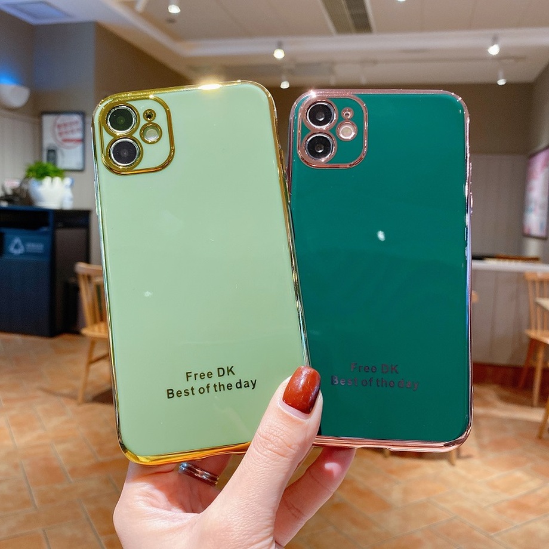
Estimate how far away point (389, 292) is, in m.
0.235
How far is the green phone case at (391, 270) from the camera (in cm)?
24.1
